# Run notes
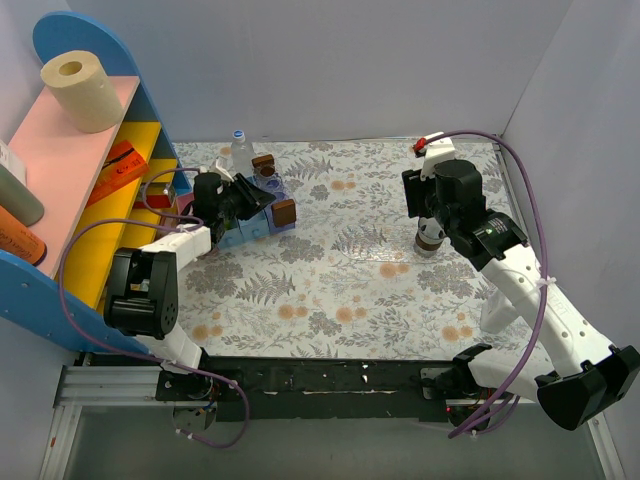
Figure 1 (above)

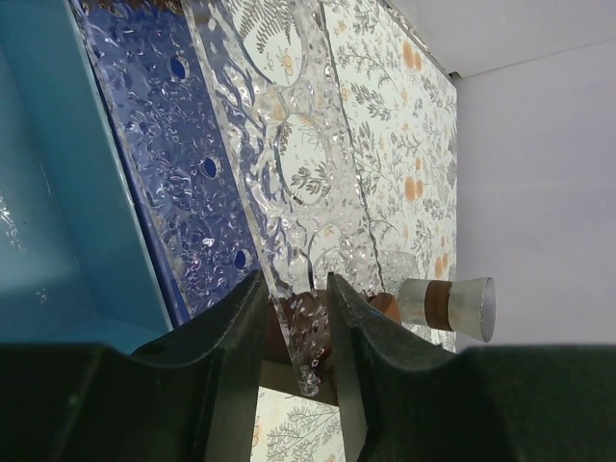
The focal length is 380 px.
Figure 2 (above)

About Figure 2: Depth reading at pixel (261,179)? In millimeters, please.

Roughly 128 millimeters.

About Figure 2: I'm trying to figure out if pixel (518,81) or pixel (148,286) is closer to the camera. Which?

Pixel (148,286).

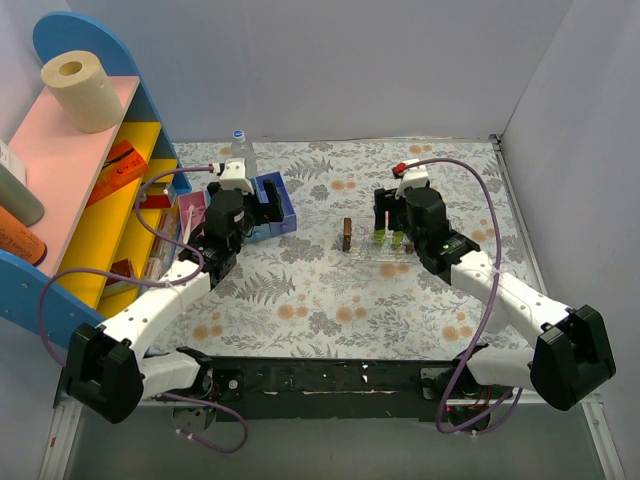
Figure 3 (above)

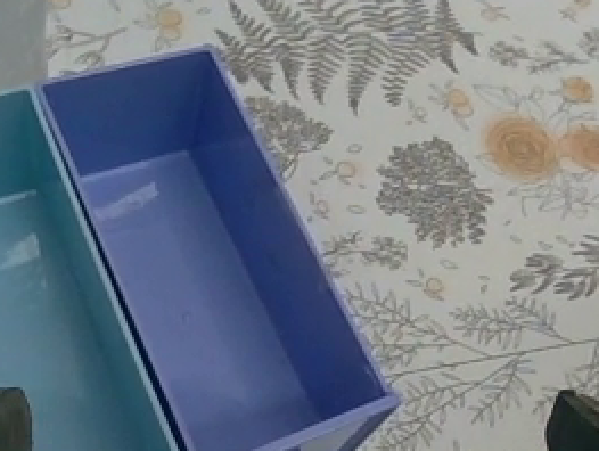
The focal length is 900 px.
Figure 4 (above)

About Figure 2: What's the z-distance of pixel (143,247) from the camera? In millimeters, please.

Roughly 156 millimeters.

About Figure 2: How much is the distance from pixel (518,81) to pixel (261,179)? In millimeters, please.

Roughly 804 millimeters.

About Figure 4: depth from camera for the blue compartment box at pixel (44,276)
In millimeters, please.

Roughly 379 millimeters.

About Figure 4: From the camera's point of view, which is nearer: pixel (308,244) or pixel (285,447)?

Pixel (285,447).

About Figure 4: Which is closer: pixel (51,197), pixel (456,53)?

Pixel (51,197).

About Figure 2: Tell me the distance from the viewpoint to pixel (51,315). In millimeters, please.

Roughly 190 millimeters.

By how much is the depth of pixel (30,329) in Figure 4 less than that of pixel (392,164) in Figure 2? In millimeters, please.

151 millimeters.

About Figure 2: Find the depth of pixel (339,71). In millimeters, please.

Roughly 412 millimeters.

